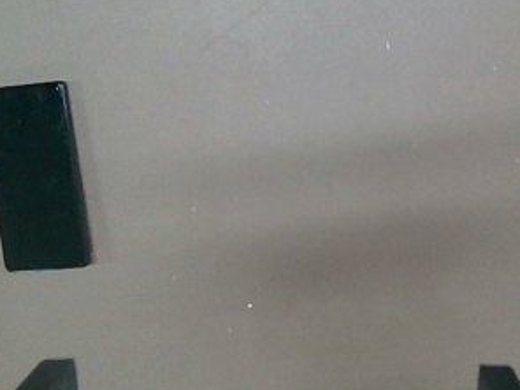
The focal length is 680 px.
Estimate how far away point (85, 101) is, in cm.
56.3
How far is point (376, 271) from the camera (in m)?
0.583
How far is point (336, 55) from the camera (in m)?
0.558
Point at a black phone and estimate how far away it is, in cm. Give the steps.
Location: (27, 120)
Edge pixels: (22, 85), (49, 267)
Apparent size = √((49 − 22)² + (267 − 85)²) = 184 px
Actual size ≈ 15.5 cm
Depth = focal length × actual size / apparent size = 680 × 15.5 / 184 = 57.3 cm
